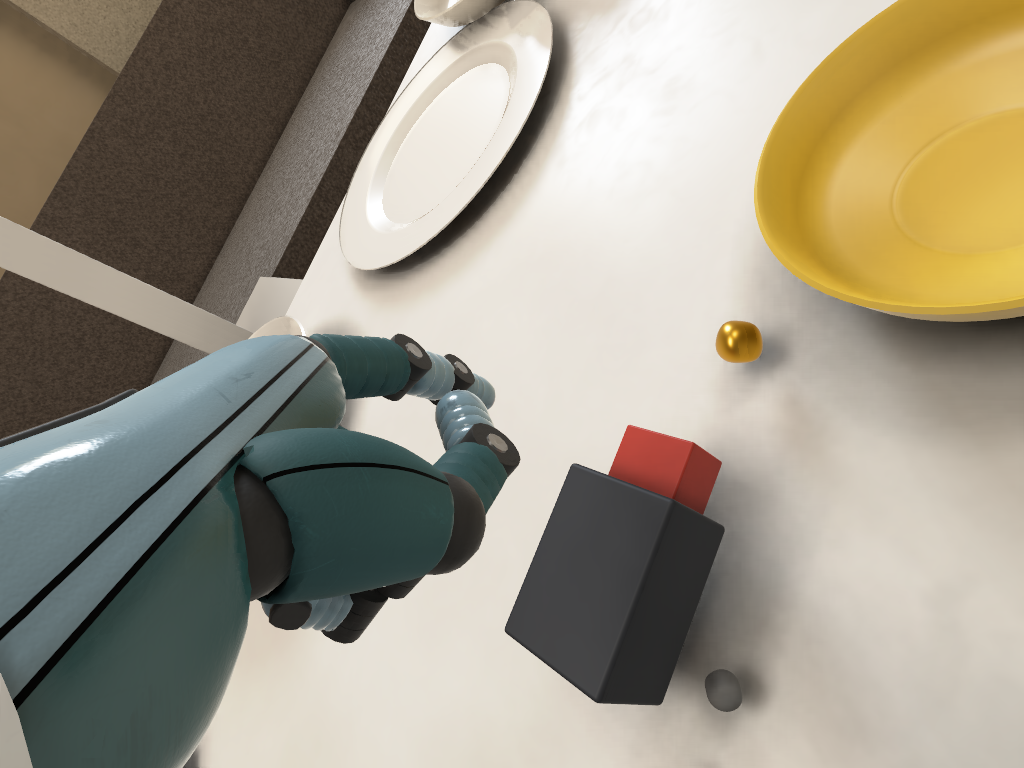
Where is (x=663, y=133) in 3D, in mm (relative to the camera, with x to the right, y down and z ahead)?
(99, -164, 375)

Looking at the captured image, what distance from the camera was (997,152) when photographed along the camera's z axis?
0.746ft

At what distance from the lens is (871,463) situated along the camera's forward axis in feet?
0.725

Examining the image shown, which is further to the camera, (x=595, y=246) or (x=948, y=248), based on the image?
(x=595, y=246)

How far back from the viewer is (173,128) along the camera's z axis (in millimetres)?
1991

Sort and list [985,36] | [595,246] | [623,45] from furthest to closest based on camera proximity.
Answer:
[623,45]
[595,246]
[985,36]

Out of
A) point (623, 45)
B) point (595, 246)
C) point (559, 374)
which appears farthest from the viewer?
point (623, 45)

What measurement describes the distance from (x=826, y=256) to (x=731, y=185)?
9.4 centimetres

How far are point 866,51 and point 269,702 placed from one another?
0.533 metres

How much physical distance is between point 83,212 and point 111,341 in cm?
42.6

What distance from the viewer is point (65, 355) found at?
190.3 cm

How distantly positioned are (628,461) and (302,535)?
0.174 meters

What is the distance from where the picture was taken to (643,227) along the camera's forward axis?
35.4 centimetres

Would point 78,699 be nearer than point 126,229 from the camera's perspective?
Yes

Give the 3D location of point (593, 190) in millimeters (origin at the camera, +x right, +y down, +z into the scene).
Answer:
(57, -135, 401)

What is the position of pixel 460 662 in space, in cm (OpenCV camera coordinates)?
(-2.9, 15.4, 31.8)

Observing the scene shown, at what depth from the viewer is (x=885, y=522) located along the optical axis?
0.211 metres

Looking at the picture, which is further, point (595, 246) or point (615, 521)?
point (595, 246)

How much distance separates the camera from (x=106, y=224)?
191.6cm

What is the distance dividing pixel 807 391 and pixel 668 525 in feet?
0.329

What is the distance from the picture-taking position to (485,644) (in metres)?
0.311

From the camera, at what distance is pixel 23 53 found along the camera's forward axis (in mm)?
2094

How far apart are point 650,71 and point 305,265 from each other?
144.3 centimetres
